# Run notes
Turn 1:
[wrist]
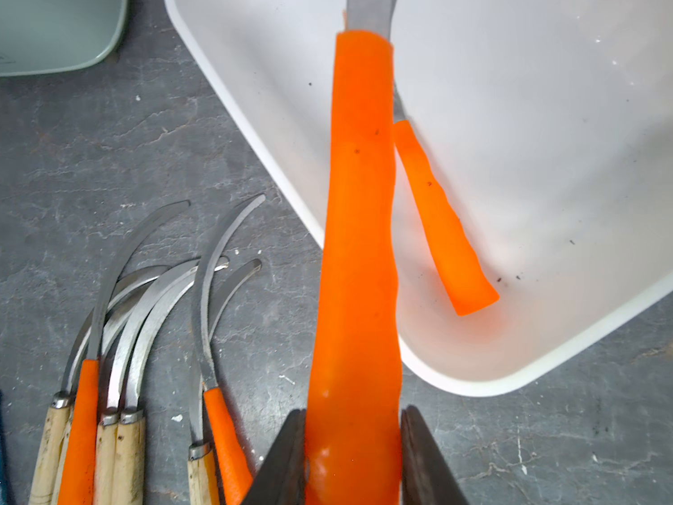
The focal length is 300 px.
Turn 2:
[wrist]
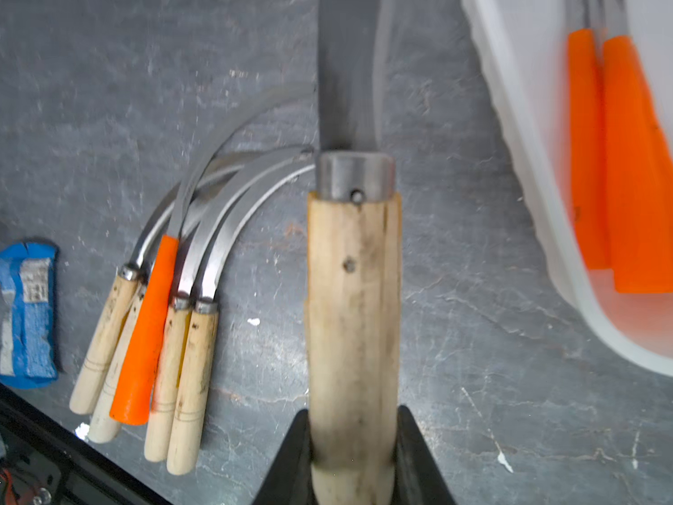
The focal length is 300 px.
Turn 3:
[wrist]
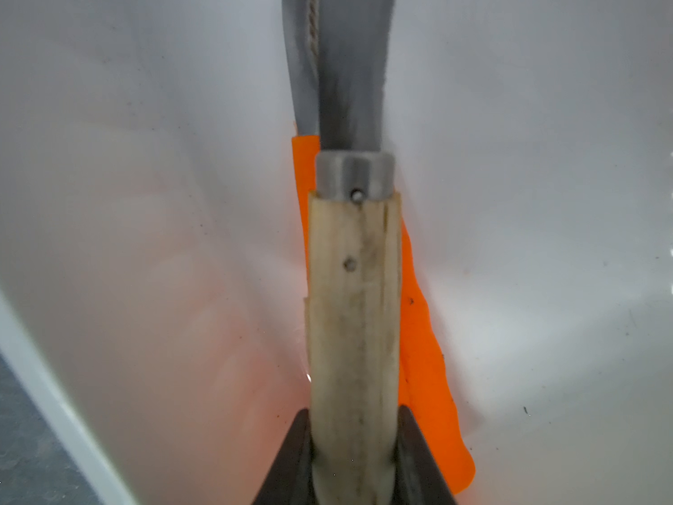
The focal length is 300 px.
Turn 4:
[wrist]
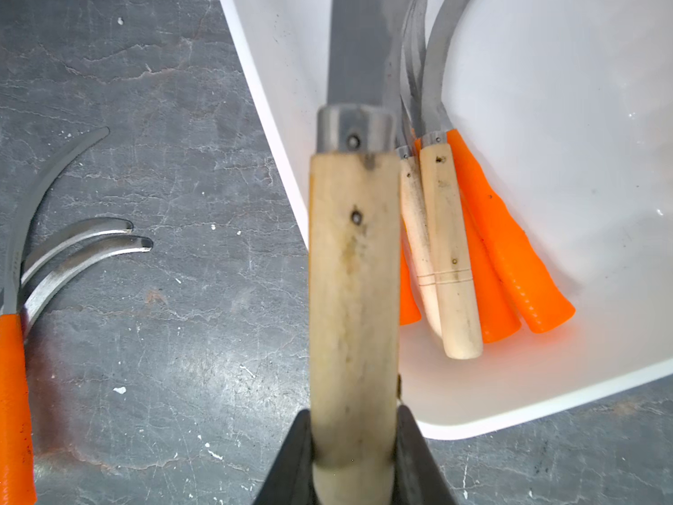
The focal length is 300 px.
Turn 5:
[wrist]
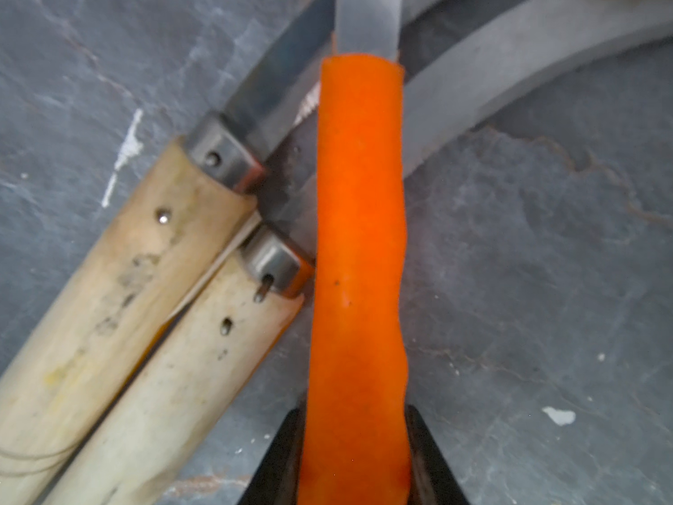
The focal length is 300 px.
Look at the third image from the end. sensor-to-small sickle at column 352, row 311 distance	6.2 centimetres
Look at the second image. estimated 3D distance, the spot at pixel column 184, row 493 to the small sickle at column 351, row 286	34.0 centimetres
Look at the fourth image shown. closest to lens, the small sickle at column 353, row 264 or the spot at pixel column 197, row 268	the small sickle at column 353, row 264
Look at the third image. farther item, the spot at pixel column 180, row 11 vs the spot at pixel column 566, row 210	the spot at pixel column 566, row 210
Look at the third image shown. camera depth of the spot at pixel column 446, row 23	11.9 centimetres
